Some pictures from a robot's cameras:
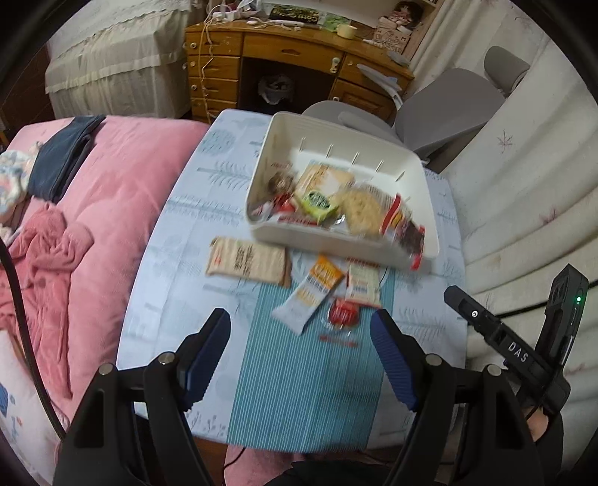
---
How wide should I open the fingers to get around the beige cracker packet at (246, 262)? 60 mm
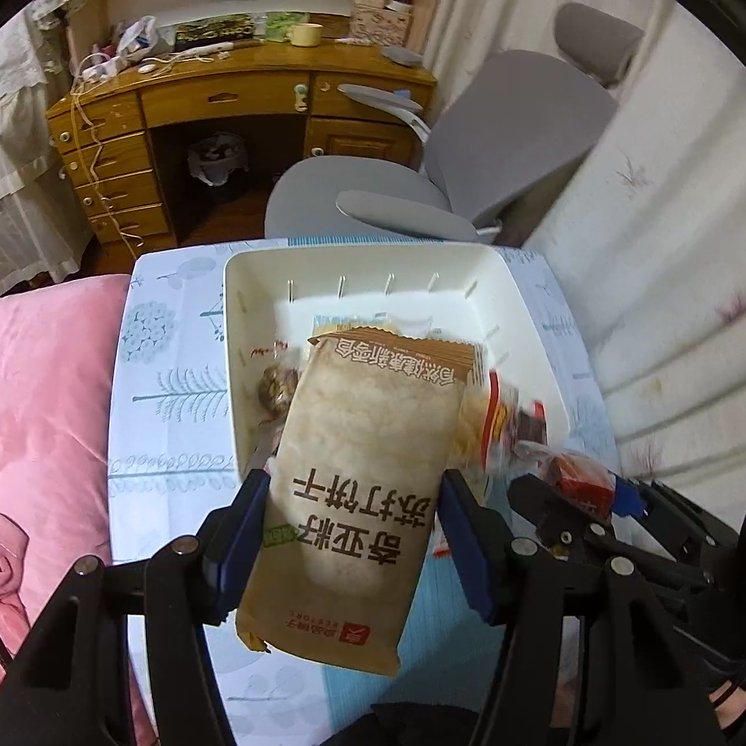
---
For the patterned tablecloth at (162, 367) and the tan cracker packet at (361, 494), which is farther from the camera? The patterned tablecloth
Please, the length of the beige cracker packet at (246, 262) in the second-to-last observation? 124 mm
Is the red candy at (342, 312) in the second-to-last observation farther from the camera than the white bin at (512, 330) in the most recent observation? No
